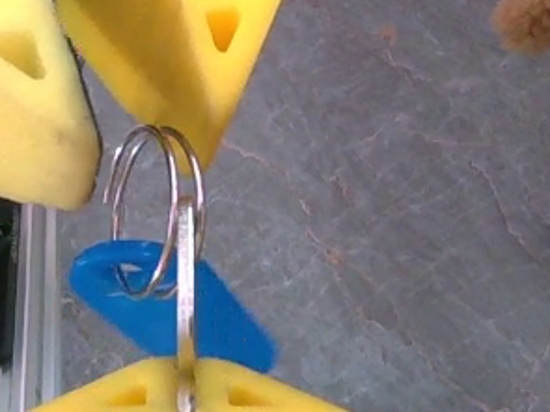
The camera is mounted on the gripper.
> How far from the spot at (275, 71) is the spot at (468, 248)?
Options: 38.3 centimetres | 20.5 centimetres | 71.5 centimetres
20.5 centimetres
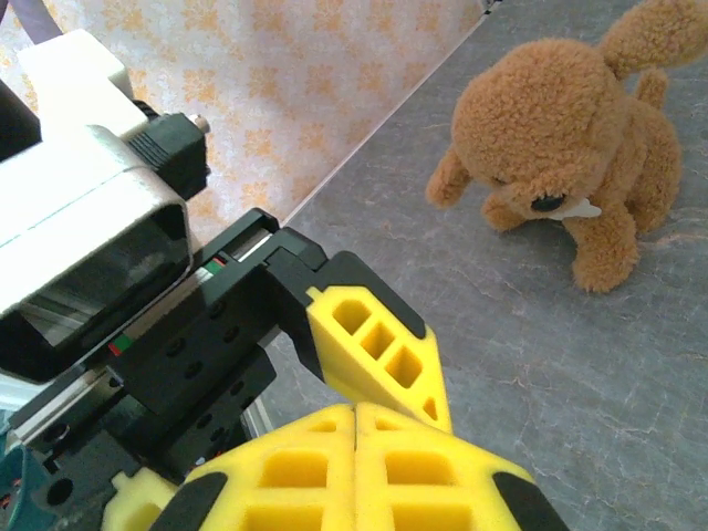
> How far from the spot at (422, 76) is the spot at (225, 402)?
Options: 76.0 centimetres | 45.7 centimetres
76.0 centimetres
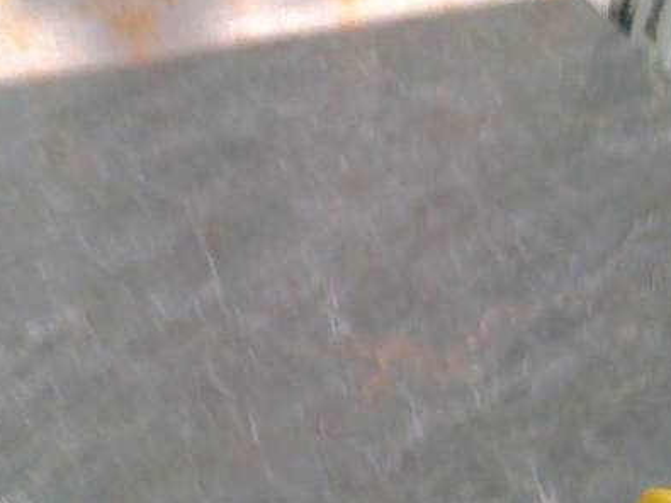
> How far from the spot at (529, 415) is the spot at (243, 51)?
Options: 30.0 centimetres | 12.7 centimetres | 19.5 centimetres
30.0 centimetres
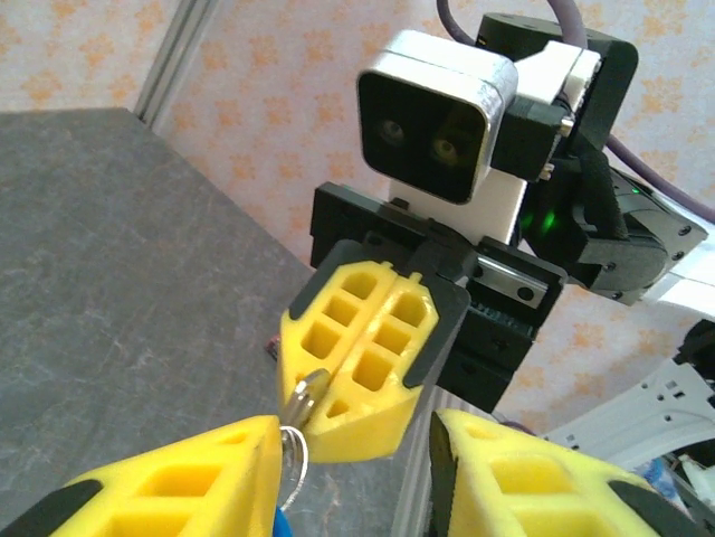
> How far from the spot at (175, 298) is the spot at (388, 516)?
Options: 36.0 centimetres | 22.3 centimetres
36.0 centimetres
